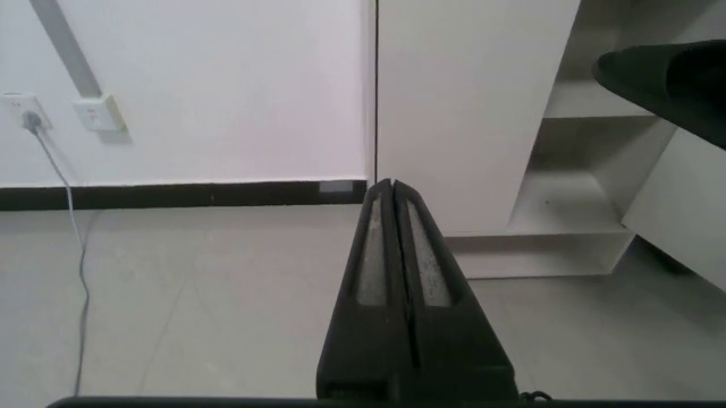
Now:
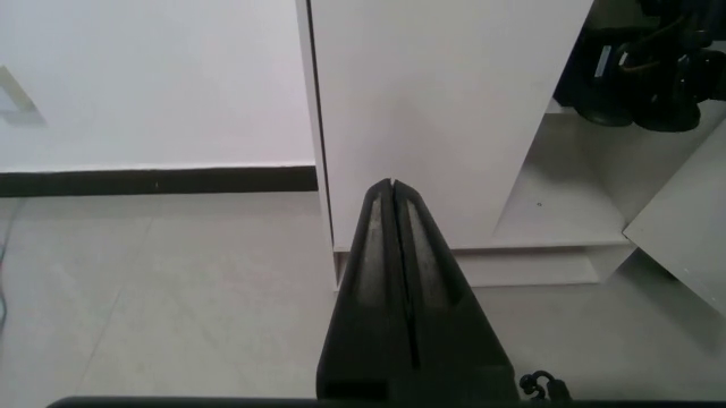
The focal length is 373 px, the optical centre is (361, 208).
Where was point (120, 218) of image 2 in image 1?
[182, 225]
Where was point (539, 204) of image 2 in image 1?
[547, 201]
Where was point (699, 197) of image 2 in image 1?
[675, 181]
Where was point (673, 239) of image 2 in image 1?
[660, 220]
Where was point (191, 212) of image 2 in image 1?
[243, 220]
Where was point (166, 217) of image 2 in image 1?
[221, 224]
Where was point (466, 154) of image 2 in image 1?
[489, 146]
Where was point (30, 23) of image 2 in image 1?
[140, 61]
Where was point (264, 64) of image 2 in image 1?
[317, 91]
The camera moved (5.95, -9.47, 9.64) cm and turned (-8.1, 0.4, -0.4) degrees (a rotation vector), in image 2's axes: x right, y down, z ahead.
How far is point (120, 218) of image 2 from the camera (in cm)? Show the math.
Match in image 1: (182, 225)
Lens distortion: small
With the camera's turn undone = (182, 225) rotated by (8.1, -0.4, 0.4) degrees = (178, 171)
Disparity in x = 178 − 120 = 58 px
Pixels from centre = 178 − 361 = -183 px
Depth = (focal length × move right − pixels from centre × move ahead) / disparity = (373 × 5.95 − (-183) × 9.64) / 58 = (2219.35 − (-1764.12)) / 58 = 3983.47 / 58 = 68.7 cm
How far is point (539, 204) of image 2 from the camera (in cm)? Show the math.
Match in image 1: (547, 201)
Lens distortion: small
With the camera's turn undone = (547, 201) rotated by (8.1, -0.4, 0.4) degrees = (546, 149)
Disparity in y = 149 − 204 = -55 px
Pixels from centre = 149 − 208 = -59 px
Depth = (focal length × move down − pixels from centre × move ahead) / disparity = (373 × (-9.47) − (-59) × 9.64) / (-55) = (-3532.31 − (-568.76)) / (-55) = -2963.55 / (-55) = 53.9 cm
